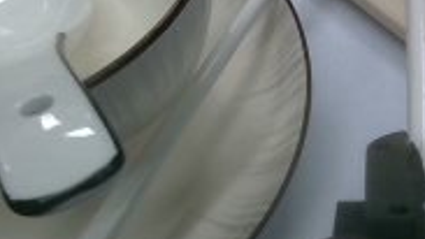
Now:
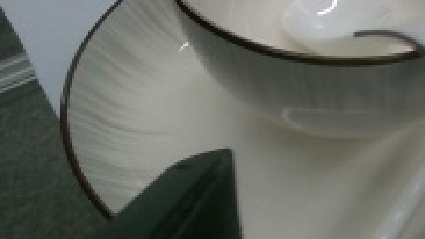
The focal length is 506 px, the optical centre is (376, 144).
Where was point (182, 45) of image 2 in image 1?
out of view
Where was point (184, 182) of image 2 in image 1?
on the gripper
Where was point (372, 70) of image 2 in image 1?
out of view
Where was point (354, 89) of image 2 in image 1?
out of view
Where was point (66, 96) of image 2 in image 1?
out of view
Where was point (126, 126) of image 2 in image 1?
out of view
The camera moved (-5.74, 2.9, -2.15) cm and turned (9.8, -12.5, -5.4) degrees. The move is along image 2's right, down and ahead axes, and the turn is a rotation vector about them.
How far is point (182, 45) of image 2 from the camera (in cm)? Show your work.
Match in image 1: out of view, so can't triangulate
Estimated depth ≈ 21.6 cm
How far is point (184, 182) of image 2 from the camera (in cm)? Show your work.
Match in image 1: it moves with the camera, so can't triangulate
Estimated depth ≈ 8.2 cm
